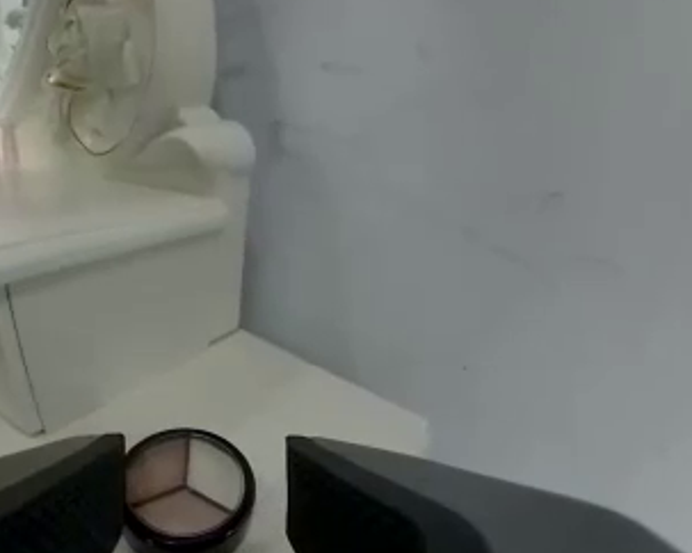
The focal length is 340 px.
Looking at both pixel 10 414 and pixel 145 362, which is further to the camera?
pixel 145 362

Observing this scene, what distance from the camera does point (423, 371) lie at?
0.198 meters

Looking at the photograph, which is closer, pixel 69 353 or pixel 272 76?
pixel 69 353

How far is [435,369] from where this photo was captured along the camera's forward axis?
0.195 m

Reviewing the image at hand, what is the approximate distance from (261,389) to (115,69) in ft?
0.679

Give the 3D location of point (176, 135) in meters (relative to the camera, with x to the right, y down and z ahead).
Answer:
(-0.080, -0.072, 0.149)

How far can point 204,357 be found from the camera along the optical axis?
0.184 m

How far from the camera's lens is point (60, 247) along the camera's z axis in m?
0.085

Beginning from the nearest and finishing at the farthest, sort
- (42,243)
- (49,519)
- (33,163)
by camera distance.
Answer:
(49,519), (42,243), (33,163)

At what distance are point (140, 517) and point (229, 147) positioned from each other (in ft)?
0.527

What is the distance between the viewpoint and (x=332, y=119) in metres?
0.178

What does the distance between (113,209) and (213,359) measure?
10.3cm

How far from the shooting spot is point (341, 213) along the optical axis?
190 millimetres

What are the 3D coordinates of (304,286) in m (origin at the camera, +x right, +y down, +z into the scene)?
(-0.024, 0.006, 0.212)

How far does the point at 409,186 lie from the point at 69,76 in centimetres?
21.7

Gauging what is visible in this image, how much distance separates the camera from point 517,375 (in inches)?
7.02

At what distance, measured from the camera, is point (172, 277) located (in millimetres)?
147

